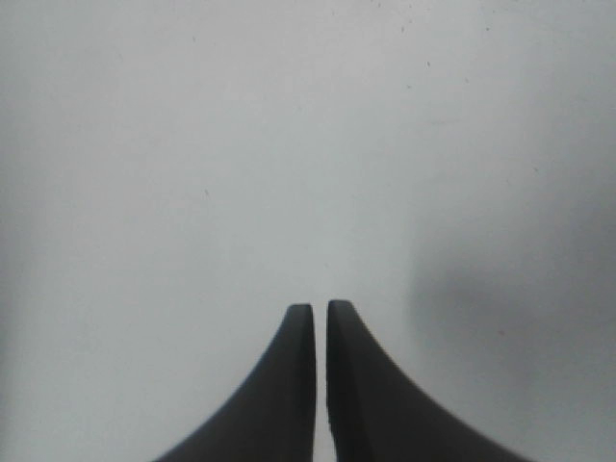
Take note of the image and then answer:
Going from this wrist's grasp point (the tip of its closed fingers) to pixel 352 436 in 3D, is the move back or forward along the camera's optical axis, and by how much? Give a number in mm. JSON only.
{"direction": "back", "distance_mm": 52}

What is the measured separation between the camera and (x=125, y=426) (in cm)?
22.5

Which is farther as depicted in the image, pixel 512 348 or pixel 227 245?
pixel 227 245

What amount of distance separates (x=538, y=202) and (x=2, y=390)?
0.897ft

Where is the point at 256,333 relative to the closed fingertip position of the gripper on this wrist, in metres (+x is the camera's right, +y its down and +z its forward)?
(-0.023, 0.020, 0.086)

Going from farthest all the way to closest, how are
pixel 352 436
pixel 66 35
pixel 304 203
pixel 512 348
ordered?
1. pixel 66 35
2. pixel 304 203
3. pixel 512 348
4. pixel 352 436

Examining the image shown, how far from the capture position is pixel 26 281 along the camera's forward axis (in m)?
0.260

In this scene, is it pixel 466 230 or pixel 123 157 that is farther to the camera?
pixel 123 157

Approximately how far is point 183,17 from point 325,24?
77 millimetres

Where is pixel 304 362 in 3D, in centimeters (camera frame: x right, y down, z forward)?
(-0.1, 2.8, 9.0)

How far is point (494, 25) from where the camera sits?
19.5 cm

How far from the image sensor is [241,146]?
0.224 metres

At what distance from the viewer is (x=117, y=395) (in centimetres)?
22.9

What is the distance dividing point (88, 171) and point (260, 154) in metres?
0.100

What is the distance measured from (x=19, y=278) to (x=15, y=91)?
108mm

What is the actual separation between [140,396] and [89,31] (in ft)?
0.638

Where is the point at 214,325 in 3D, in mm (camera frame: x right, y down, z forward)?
(-42, 50, 213)

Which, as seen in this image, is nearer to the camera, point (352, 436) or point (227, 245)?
point (352, 436)

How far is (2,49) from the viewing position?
29.1cm

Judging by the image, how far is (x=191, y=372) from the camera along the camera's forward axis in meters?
0.215

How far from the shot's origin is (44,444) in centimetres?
24.0

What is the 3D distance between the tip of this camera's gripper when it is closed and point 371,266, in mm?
79

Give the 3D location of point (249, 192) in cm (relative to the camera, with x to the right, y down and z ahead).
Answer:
(-2.7, -1.0, 21.8)

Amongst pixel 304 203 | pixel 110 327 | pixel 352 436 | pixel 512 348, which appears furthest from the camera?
pixel 110 327

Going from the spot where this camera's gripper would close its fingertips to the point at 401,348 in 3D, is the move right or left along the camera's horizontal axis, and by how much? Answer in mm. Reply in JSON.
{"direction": "right", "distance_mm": 36}

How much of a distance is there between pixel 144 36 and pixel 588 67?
0.676 feet

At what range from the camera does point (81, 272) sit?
24.7 cm
